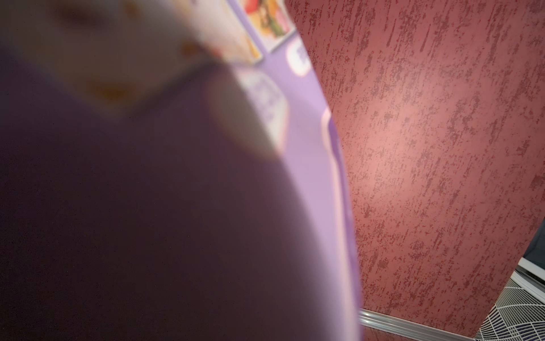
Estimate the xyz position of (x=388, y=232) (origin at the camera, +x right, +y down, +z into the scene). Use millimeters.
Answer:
(393, 200, 627)

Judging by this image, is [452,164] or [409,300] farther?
[409,300]

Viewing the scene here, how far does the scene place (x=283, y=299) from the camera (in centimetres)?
6.8

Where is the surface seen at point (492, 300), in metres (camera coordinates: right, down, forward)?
(0.731, 0.408, 0.626)

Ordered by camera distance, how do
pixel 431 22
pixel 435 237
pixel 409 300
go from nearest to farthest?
pixel 431 22 → pixel 435 237 → pixel 409 300

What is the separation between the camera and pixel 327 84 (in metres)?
0.562

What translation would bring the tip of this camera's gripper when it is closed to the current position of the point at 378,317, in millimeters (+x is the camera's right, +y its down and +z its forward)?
(396, 457, 595)

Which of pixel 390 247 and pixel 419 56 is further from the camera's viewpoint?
pixel 390 247

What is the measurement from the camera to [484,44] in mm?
486

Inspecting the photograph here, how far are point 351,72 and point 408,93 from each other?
0.169 meters

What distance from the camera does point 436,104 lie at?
53.0cm

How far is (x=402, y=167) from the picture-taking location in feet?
1.897

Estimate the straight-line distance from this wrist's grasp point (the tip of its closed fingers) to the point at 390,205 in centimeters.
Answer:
64.5

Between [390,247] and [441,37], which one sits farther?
[390,247]

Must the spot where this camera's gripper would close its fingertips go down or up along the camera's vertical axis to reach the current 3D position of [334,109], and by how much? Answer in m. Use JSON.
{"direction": "up", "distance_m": 0.212}

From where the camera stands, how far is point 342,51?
53.9cm

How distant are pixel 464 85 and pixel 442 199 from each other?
0.303 meters

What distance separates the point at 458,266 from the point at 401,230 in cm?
21.3

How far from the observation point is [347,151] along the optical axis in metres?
0.593

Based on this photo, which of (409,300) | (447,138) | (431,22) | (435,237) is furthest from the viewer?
(409,300)

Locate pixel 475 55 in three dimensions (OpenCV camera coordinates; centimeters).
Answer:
(53.6, -26.8, 49.4)

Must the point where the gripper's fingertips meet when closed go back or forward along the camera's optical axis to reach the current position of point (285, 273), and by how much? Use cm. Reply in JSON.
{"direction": "back", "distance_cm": 4.5}

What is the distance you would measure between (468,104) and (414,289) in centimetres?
56.9

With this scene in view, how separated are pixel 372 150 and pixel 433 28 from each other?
12.63 inches

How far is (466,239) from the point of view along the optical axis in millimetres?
595

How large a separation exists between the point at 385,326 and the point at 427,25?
2.919 ft

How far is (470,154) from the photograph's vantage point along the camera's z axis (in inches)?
21.40
